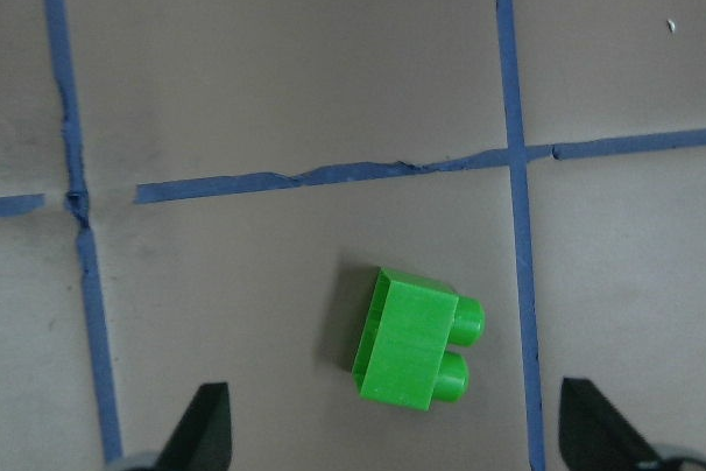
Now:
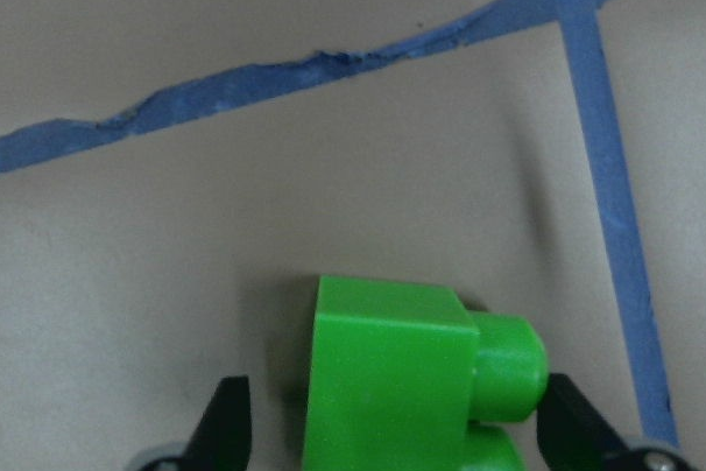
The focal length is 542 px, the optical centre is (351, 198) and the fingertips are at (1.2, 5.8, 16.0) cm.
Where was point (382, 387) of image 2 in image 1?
[413, 317]
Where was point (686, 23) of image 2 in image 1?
[565, 175]
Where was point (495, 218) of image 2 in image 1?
[468, 252]
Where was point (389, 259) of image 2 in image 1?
[415, 264]
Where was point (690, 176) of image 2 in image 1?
[558, 246]
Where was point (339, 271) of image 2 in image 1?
[390, 266]
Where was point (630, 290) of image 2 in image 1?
[526, 296]
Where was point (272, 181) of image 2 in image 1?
[367, 218]
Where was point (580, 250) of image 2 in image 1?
[505, 273]
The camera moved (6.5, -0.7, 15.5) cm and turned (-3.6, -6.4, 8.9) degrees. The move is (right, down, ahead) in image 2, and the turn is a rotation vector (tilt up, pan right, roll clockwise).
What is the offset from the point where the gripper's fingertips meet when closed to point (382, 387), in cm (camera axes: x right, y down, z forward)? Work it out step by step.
In image 1: (413, 317)
Lens distortion: small
Corrected for the turn = (413, 317) rotated by (3.6, 6.4, -8.9) degrees = (489, 268)
Disparity in y = 268 − 387 = -119 px
Pixels from centre = 268 − 198 = 70 px
Depth = (focal length × move down − pixels from centre × move ahead) / disparity = (542 × (-0.7) − 70 × 15.5) / (-119) = (-379.4 − 1085) / (-119) = -1464.4 / (-119) = 12.3 cm
Right of the camera = (x − centre x) × depth / focal length = (382 − 351) × 12.3 / 542 = 0.7 cm
Down from the camera = (y − centre y) × depth / focal length = (387 − 198) × 12.3 / 542 = 4.3 cm
From the fingertips = (right, down, depth) − fingertips = (0.7, 4.3, 12.3) − (1.2, 5.8, 16.0) = (-0.5, -1.5, -3.7) cm
Between the fingers? no
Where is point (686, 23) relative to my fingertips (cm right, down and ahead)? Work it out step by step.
In image 1: (565, 175)
Lens distortion: small
Corrected for the turn = (565, 175) rotated by (3.6, 6.4, -8.9) degrees = (631, 99)
Disparity in y = 99 − 23 = 76 px
Pixels from centre = 99 − 198 = -99 px
Depth = (focal length × move down − pixels from centre × move ahead) / disparity = (542 × (-0.7) − (-99) × 15.5) / 76 = (-379.4 − (-1534.5)) / 76 = 1155.1 / 76 = 15.2 cm
Right of the camera = (x − centre x) × depth / focal length = (686 − 351) × 15.2 / 542 = 9.4 cm
Down from the camera = (y − centre y) × depth / focal length = (23 − 198) × 15.2 / 542 = -4.9 cm
From the fingertips = (right, down, depth) − fingertips = (9.4, -4.9, 15.2) − (1.2, 5.8, 16.0) = (8.2, -10.7, -0.8) cm
Between the fingers? no
